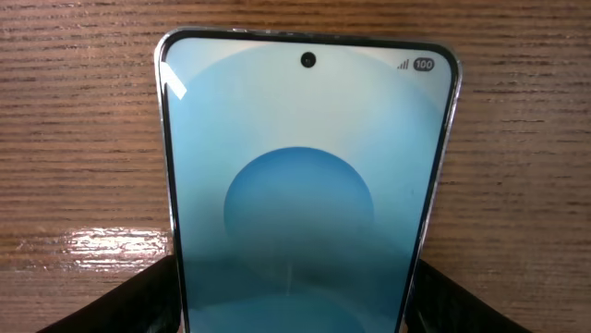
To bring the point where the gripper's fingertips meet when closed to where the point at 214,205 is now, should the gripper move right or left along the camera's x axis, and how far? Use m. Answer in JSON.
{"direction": "left", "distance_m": 0.021}

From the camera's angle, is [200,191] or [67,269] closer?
[200,191]

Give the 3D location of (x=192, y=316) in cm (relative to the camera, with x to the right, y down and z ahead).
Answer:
(-3.2, 4.7, 9.3)

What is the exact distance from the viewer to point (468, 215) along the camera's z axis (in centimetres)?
9.4

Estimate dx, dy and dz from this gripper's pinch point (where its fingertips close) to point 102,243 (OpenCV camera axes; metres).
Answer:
(-0.062, -0.009, 0.001)

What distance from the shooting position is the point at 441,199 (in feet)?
0.303

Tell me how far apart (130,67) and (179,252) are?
52mm

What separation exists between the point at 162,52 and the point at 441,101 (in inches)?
2.59

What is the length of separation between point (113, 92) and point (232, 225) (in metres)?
0.049

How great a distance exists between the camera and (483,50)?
7.8 centimetres

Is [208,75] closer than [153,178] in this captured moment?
Yes

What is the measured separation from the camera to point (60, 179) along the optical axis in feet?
0.294

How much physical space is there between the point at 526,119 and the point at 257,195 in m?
0.079

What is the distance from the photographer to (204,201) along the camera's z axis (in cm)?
8.0

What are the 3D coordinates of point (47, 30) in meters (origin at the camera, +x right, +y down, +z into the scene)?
(-0.064, -0.035, 0.076)

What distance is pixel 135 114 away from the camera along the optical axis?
0.273ft

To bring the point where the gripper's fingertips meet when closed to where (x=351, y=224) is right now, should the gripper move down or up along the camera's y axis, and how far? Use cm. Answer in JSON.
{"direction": "up", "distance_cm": 1.8}

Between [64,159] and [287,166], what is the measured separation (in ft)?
0.221

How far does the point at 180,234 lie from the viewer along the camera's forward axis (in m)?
0.083

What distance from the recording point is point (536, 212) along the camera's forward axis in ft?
0.309

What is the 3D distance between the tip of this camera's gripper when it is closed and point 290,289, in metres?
0.006

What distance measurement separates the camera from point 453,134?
8.5 cm

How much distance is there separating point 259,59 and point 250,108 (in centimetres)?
1.1

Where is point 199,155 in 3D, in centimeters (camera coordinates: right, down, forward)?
(-2.5, -0.3, 7.6)

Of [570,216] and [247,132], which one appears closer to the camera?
[247,132]
